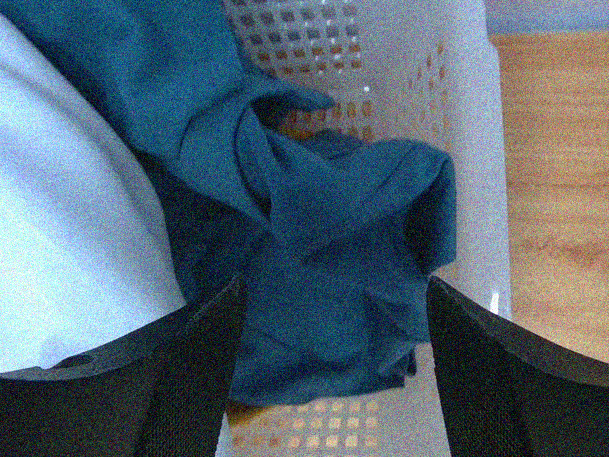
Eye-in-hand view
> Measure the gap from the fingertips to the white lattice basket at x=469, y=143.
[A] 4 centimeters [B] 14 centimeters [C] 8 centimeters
C
